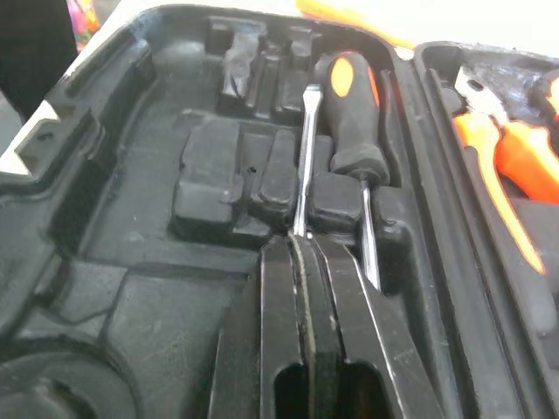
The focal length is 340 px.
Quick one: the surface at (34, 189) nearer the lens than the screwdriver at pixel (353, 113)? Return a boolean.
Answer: true
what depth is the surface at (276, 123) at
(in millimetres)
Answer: about 169 mm
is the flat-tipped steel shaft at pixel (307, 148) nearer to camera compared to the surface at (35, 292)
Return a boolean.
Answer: false
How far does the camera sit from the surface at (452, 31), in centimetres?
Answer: about 28.3 cm
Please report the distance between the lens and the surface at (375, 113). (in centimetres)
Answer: about 15.6 cm
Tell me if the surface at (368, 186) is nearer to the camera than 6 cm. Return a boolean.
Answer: false
